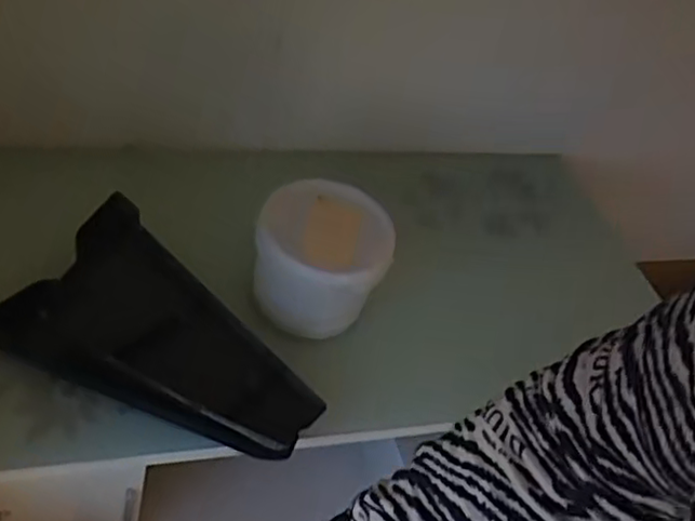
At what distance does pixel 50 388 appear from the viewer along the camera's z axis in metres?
0.923

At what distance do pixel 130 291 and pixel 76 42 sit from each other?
37.8cm

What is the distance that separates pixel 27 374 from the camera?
92.1cm

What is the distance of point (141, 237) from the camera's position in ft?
3.268

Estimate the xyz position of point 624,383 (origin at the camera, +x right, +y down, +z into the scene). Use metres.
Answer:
(0.126, 0.056, 0.335)

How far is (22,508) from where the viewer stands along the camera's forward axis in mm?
949

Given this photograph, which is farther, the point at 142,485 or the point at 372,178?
the point at 372,178

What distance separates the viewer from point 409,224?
55.07 inches

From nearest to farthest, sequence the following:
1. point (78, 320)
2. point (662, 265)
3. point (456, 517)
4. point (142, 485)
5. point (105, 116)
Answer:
point (456, 517), point (78, 320), point (142, 485), point (105, 116), point (662, 265)

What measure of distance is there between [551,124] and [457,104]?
0.285 m

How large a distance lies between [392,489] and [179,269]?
61.1cm

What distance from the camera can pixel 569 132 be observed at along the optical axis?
1.428 m

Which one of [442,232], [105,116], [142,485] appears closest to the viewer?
[142,485]

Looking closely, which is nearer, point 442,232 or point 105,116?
point 105,116

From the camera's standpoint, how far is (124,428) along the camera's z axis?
918 mm

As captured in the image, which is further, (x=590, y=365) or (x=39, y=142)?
(x=39, y=142)

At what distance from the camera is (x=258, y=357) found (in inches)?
37.98

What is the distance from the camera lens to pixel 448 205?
56.33 inches

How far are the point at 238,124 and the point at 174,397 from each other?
0.523 metres

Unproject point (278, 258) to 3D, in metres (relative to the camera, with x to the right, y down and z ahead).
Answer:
(-0.097, -0.002, 0.997)

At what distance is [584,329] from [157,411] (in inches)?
44.85

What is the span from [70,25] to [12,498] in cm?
65.5

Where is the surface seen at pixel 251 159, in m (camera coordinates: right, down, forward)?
(-0.181, -0.189, 1.330)
